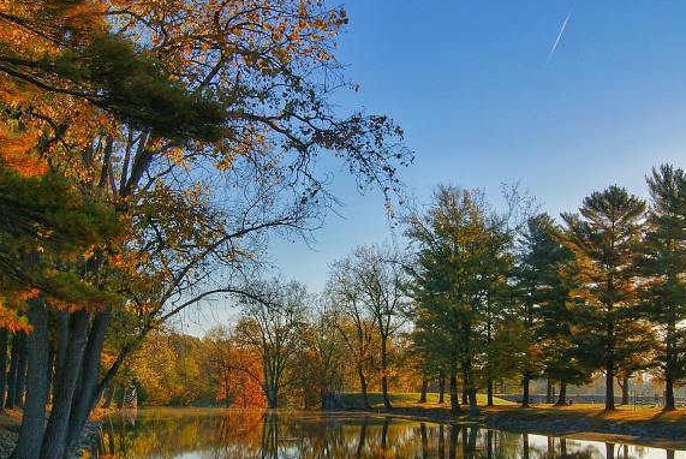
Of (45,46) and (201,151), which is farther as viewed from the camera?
(201,151)

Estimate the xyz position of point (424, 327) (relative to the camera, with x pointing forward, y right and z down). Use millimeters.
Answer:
(40824, 4594, 5541)

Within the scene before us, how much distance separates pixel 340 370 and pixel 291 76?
5293 cm

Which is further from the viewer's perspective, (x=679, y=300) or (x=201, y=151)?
(x=679, y=300)

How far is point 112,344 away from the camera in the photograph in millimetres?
25861

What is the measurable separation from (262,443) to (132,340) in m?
10.7

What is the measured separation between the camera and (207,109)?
6917 mm

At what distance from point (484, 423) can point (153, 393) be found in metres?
39.6

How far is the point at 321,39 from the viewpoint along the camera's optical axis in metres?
10.9

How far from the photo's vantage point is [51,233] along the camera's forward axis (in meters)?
7.08

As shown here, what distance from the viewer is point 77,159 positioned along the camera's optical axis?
13383 mm

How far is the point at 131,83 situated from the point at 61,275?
2491 millimetres

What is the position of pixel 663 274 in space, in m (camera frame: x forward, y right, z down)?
(35.46, 15.58, 2.23)

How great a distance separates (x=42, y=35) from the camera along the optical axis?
6686 mm

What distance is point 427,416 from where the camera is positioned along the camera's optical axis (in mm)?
44637

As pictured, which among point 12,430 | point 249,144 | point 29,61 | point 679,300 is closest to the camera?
point 29,61

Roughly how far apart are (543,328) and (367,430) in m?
13.3

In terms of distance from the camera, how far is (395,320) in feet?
172

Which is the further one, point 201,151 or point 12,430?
point 12,430

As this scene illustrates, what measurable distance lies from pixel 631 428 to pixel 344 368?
1243 inches

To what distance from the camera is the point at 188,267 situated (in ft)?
49.3

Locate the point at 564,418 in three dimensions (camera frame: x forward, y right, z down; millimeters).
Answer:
(36112, 11113, 9529)

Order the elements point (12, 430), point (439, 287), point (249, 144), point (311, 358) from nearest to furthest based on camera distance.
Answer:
point (249, 144) < point (12, 430) < point (439, 287) < point (311, 358)
